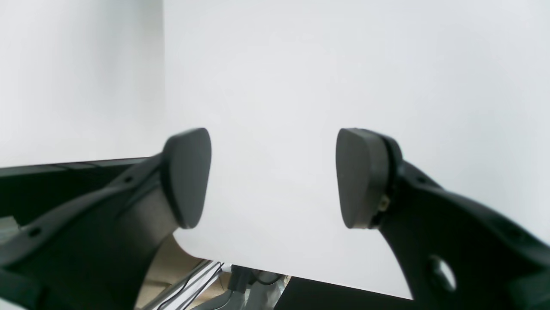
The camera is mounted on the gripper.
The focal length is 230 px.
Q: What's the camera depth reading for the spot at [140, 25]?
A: The camera sees the spot at [140, 25] at a depth of 50.1 centimeters.
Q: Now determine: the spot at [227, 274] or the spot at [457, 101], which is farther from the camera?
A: Comparing the spot at [227, 274] with the spot at [457, 101], the object at greater depth is the spot at [227, 274].
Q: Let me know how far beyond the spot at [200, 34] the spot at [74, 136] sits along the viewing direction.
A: How much farther the spot at [74, 136] is than the spot at [200, 34] from the camera: 10.4 centimeters.
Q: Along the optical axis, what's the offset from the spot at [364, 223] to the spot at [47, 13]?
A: The range offset of the spot at [47, 13] beyond the spot at [364, 223] is 28.9 centimeters.
